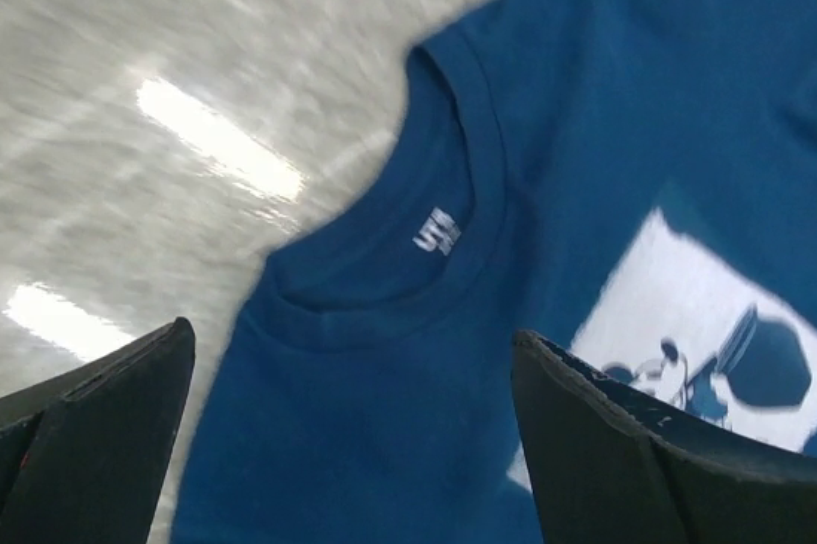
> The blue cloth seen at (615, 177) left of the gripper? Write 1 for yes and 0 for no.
0
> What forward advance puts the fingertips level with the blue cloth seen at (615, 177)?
17.1 cm
